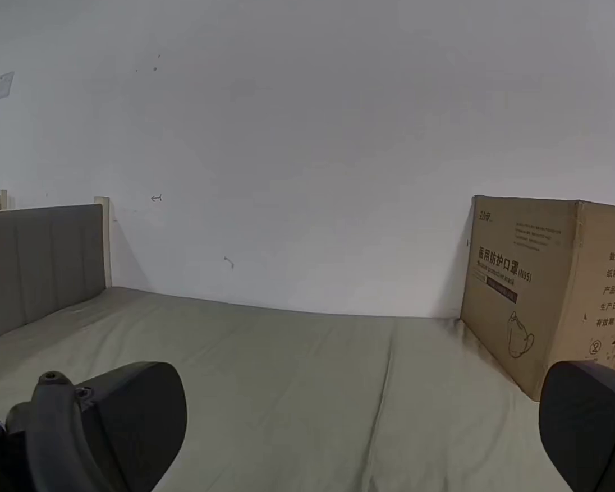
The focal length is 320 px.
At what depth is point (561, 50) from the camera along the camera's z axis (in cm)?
90.7

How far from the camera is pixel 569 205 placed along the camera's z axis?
0.529m

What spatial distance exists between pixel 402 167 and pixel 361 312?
0.571 meters

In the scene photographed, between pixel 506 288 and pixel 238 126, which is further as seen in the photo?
pixel 238 126

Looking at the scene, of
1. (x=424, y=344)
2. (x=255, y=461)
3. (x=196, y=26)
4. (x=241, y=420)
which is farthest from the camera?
(x=196, y=26)

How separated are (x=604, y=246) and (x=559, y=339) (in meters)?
0.239

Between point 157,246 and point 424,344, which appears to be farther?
point 157,246

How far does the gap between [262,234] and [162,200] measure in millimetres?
442

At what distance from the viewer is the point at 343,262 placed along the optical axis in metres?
1.179

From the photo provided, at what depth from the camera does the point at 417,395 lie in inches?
26.22

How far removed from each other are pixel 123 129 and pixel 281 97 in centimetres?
70.7

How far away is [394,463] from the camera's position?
0.461 m

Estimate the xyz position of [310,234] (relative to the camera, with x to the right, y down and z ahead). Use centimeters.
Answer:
(1.1, -4.1, 117.5)

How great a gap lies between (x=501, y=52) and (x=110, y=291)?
1.896 m

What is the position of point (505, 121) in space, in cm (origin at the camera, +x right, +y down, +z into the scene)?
(76.5, -48.4, 101.5)

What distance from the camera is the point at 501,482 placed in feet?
1.221

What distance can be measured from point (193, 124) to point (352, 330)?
3.162 ft

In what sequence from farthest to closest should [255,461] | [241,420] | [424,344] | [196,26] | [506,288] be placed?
1. [196,26]
2. [424,344]
3. [506,288]
4. [241,420]
5. [255,461]

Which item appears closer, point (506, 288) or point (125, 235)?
point (506, 288)

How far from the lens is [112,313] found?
0.988 m

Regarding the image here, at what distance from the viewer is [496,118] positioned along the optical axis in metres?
1.018

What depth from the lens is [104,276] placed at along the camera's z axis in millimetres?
1224

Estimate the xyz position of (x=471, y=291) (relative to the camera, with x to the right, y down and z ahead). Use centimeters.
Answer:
(60.5, 18.1, 107.6)
